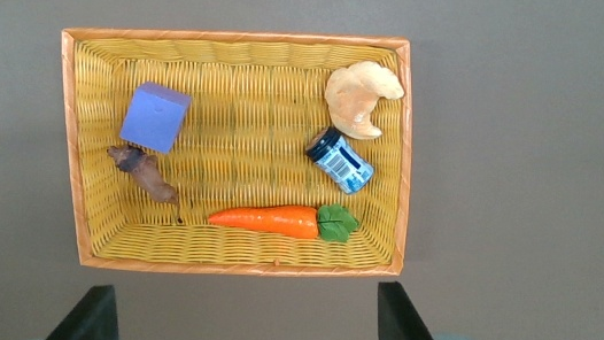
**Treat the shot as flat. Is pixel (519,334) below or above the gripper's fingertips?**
below

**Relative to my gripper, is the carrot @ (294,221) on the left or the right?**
right

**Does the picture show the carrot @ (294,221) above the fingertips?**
yes

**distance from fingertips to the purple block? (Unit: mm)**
376

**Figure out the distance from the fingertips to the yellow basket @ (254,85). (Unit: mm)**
418

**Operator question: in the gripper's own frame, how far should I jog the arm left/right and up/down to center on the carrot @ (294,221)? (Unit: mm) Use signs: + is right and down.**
35, 104

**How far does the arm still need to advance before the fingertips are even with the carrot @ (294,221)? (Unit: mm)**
390

